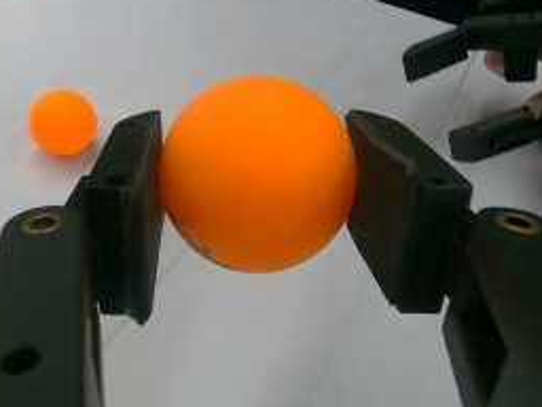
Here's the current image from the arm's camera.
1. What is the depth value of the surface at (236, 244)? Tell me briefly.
Roughly 101 millimeters from the viewpoint.
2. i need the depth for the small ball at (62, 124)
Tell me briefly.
251 millimeters or so.
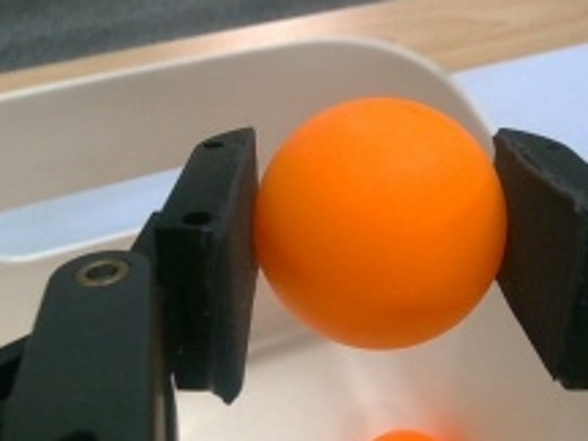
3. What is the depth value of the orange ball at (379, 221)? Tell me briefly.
Roughly 95 millimeters from the viewpoint.
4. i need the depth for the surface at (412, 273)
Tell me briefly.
96 millimeters or so.
